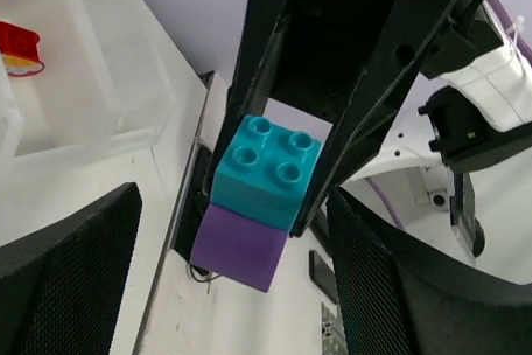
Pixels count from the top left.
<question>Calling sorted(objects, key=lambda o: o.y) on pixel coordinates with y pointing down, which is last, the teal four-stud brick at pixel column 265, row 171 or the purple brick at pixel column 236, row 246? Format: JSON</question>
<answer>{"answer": "the purple brick"}</answer>
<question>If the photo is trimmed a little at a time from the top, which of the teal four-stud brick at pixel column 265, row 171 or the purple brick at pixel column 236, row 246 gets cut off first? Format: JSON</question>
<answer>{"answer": "the teal four-stud brick"}</answer>
